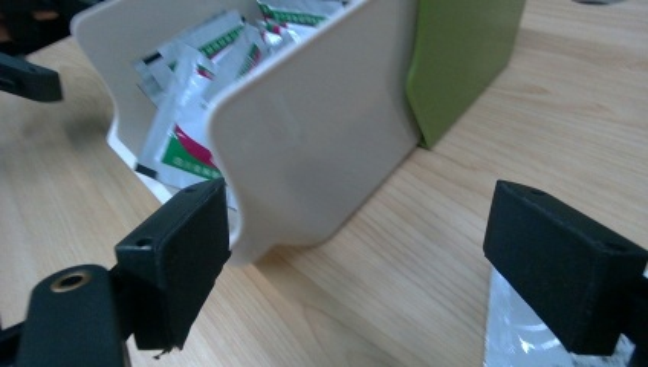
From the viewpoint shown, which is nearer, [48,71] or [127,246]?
[127,246]

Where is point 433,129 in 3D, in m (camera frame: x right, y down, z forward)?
(0.068, -0.033, 0.204)

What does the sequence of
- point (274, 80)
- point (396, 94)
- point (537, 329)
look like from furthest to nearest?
point (396, 94)
point (537, 329)
point (274, 80)

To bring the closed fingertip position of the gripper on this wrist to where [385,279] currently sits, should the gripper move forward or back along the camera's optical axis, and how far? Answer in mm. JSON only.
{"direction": "forward", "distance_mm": 57}

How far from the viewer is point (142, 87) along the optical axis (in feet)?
0.634

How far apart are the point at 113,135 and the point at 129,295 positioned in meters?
0.164

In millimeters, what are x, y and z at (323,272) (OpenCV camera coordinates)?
(0, 48, 177)

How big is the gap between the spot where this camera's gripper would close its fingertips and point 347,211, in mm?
77

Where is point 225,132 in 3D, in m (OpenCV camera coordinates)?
(-0.030, -0.015, 0.101)

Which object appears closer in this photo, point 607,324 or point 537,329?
point 607,324

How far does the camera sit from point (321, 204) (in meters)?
0.165

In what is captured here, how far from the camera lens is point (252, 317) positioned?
168 mm

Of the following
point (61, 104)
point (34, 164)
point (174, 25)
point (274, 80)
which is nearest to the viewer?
point (274, 80)

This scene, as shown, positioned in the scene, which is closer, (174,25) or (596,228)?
(596,228)

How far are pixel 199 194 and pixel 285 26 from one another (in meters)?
0.159

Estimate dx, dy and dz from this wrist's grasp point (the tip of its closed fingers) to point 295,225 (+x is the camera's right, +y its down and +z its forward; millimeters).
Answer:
(-22, 13, 44)

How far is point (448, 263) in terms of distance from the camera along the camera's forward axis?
169 mm

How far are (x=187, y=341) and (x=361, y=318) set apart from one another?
8.8cm

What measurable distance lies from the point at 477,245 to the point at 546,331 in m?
0.047

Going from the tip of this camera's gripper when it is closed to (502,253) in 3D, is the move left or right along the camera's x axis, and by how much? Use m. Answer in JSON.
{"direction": "right", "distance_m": 0.040}

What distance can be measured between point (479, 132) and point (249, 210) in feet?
0.559

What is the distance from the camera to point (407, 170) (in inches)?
8.35

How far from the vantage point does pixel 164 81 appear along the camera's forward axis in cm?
19.2

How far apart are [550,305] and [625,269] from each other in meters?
0.017

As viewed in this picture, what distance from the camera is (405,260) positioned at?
0.570 ft

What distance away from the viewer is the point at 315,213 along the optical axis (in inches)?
6.49

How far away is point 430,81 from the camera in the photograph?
17.3 centimetres
